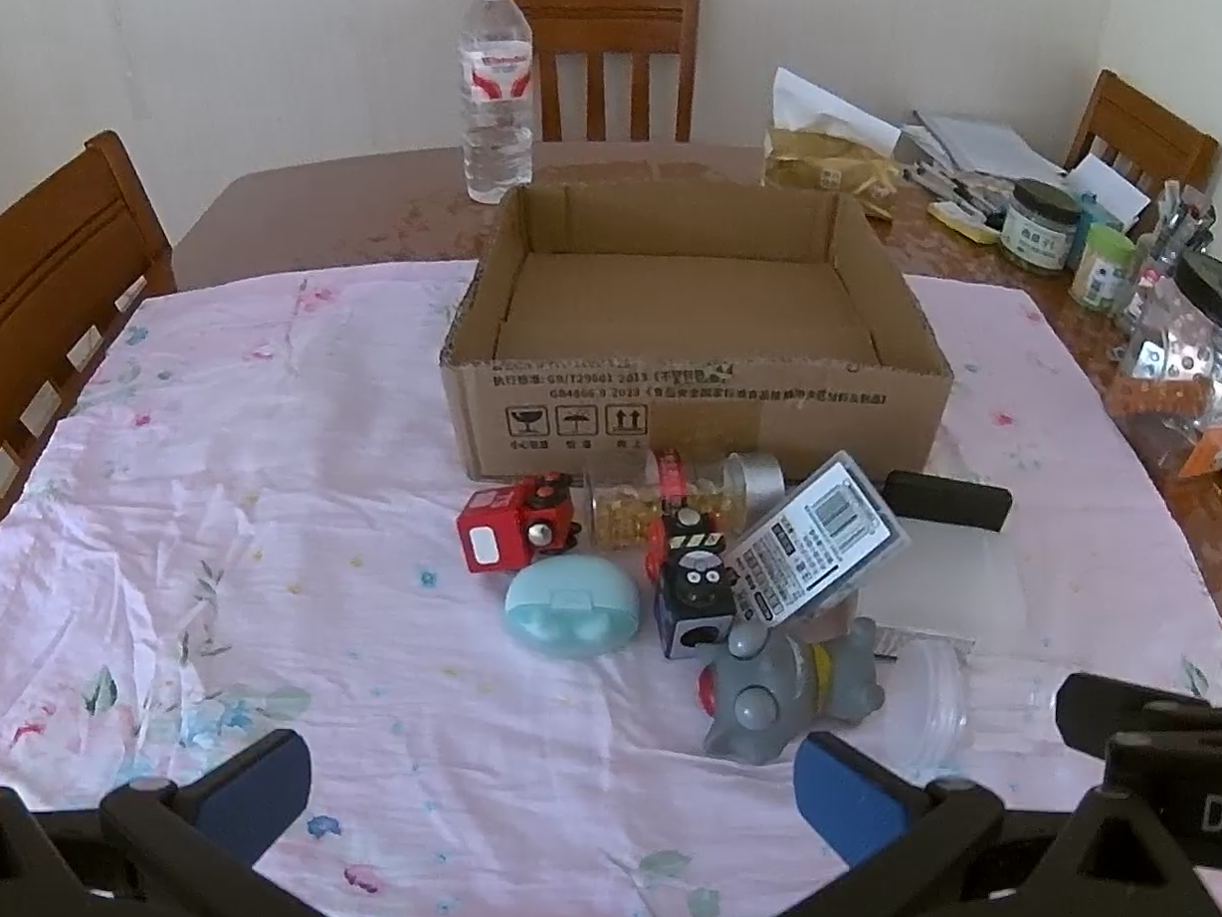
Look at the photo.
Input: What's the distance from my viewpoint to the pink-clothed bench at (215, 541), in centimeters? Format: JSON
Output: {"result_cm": 36.6}
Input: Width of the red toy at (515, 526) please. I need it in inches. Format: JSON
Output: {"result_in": 1.5}
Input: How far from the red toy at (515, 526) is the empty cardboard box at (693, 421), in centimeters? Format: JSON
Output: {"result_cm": 10.1}
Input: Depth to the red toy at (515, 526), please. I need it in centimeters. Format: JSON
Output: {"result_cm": 32.3}
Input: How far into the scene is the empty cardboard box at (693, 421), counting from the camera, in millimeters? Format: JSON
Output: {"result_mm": 349}
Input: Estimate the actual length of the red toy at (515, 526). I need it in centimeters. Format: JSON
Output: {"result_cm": 5.4}
